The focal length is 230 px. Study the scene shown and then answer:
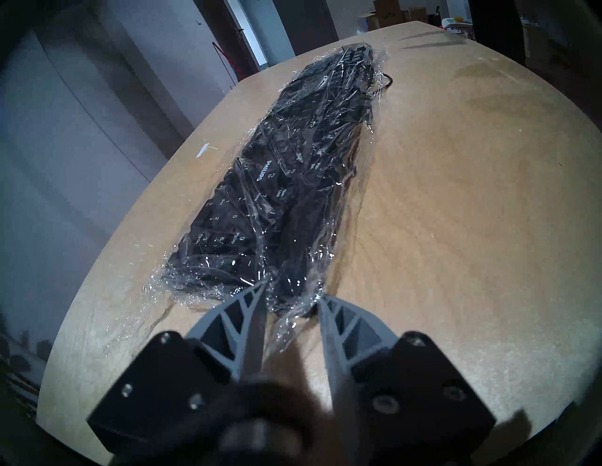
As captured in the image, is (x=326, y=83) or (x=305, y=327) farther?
(x=326, y=83)

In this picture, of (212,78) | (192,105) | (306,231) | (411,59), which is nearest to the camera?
(306,231)

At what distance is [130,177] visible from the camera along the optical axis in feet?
4.680

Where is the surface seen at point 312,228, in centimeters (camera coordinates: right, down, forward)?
(1.0, -0.2, 14.6)

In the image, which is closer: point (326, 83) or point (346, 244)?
point (346, 244)

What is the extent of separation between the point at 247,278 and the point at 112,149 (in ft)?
5.776

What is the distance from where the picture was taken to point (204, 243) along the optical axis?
0.167 m

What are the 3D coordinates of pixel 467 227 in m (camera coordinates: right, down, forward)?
(0.097, -0.002, 0.120)

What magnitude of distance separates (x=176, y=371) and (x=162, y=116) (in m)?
2.563

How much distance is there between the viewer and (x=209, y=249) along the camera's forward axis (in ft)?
0.530

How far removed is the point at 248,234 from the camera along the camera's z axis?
157 mm

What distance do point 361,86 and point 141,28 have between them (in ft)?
8.399

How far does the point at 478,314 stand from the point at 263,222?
13.2 cm

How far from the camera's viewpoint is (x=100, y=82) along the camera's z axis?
1394 mm

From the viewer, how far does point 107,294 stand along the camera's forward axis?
22.3 cm

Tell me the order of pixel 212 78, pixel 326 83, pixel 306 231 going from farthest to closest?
1. pixel 212 78
2. pixel 326 83
3. pixel 306 231

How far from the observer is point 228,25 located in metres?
3.026

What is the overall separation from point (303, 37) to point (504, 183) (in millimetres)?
4368

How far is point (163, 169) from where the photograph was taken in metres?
0.415

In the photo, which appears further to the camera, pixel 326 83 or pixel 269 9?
pixel 269 9

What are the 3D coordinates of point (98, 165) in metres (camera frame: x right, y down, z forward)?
(-1.228, -0.411, 1.221)

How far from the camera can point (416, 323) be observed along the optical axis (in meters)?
0.101

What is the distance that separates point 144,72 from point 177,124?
1.840 feet
